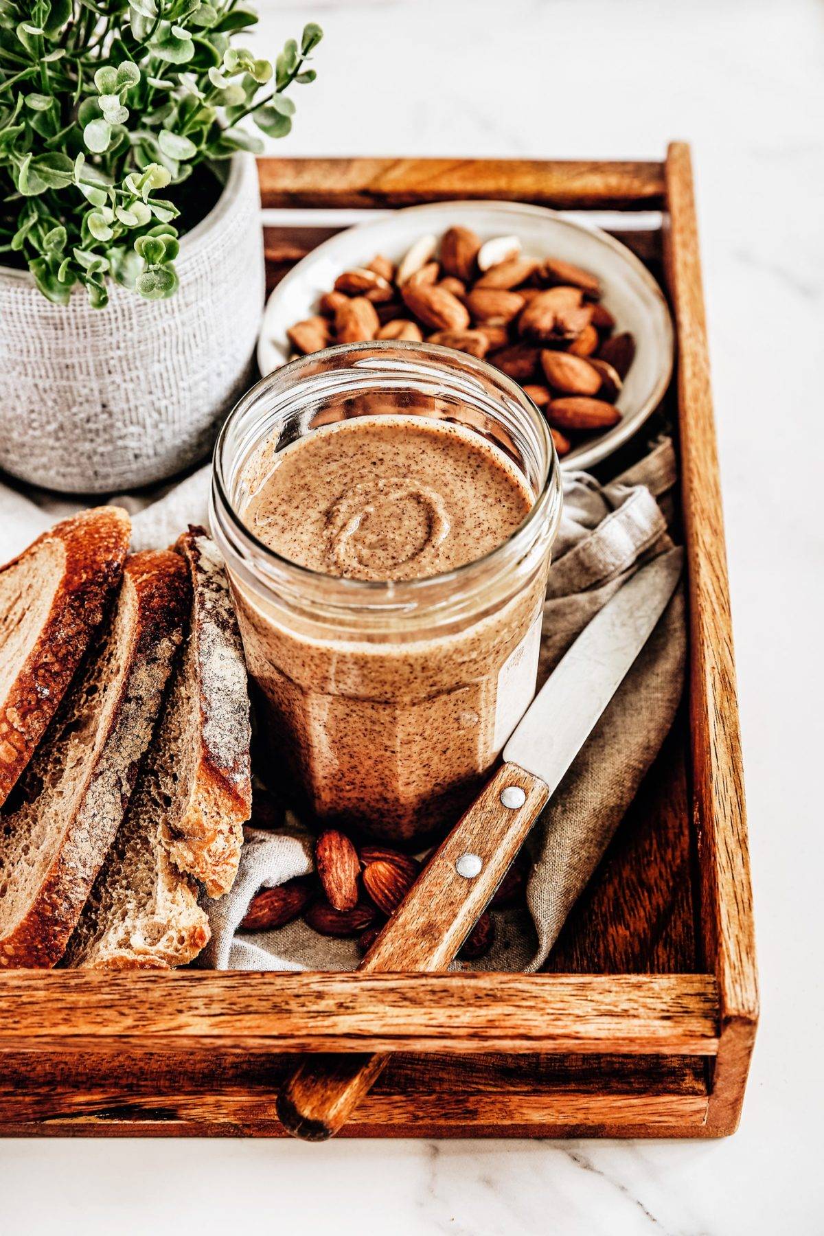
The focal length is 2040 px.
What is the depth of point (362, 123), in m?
0.815
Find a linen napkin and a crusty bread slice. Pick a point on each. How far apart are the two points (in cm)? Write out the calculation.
Linen napkin: at (590, 780), depth ≈ 53.8 cm
Crusty bread slice: at (179, 798), depth ≈ 50.8 cm
Offset across the image ≈ 10.5 cm
Depth offset = 53.8 - 50.8 = 3.0 cm
Straight-line distance = √(offset across the image² + depth offset²) = √(10.5² + 3.0²) = 10.9 cm
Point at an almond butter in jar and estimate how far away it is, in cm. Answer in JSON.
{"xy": [387, 576], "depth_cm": 49.4}
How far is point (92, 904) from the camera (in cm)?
51.0
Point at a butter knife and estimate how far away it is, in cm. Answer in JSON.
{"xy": [489, 836], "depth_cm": 50.7}
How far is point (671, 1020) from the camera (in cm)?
45.9
